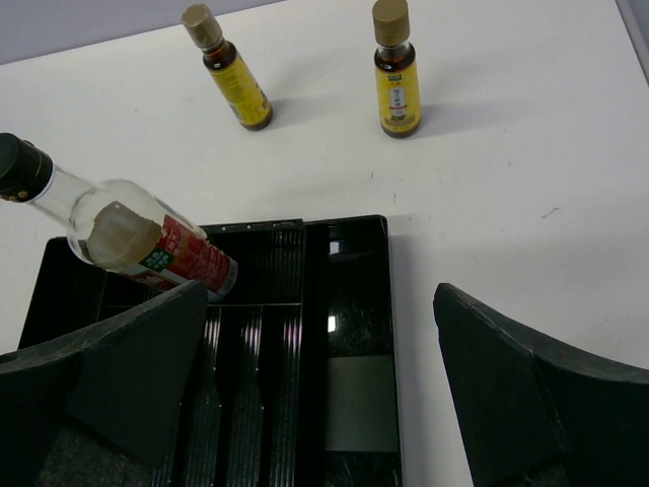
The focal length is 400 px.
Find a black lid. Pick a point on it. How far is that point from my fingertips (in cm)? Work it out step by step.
Where the fingertips would meet: pixel (318, 291), depth ≈ 14.9 cm
Black lid: pixel (25, 166), depth ≈ 20.0 cm
Ahead = object depth − fingertip depth = 20.0 − 14.9 = 5.1 cm
Right of the fingertips ≈ -15.1 cm
Down from the fingertips ≈ -5.6 cm
Distance = √(ahead² + right² + down²) = √(5.1² + (-15.1)² + (-5.6)²) = 16.9 cm
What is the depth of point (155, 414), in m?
0.109
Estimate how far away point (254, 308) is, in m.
0.376
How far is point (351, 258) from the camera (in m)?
0.406
